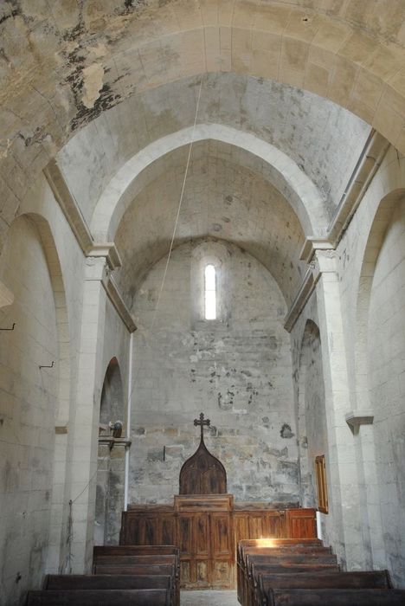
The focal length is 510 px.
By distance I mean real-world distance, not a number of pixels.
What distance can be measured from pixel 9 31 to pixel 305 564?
7.92 meters

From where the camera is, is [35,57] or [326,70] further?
[326,70]

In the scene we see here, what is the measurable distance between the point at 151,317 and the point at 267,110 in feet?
22.2

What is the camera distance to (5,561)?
5.84m

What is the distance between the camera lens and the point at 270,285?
47.4 feet

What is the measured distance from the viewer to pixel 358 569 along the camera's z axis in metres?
7.55

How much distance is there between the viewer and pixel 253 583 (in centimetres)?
758

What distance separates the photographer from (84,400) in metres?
8.45

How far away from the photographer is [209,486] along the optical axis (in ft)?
41.4

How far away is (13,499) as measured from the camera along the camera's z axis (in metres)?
6.11

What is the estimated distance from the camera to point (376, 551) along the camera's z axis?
7223 mm

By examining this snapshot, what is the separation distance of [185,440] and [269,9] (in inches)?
414

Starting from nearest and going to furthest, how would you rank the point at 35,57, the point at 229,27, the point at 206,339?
1. the point at 35,57
2. the point at 229,27
3. the point at 206,339

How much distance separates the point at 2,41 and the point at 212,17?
2030 mm

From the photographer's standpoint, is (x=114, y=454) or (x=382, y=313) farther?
(x=114, y=454)

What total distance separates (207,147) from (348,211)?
3.78 metres

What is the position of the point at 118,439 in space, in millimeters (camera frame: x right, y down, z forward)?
(-2002, 3235, 12172)

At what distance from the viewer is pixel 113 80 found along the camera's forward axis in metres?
5.09

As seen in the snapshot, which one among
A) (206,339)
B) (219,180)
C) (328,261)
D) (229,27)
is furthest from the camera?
(206,339)

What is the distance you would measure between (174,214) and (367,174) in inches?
257

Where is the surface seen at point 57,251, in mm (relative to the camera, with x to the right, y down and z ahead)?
(-2123, -754, 7512)

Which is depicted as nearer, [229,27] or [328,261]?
[229,27]

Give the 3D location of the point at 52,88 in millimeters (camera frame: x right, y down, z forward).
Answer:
(-1313, -1873, 4484)
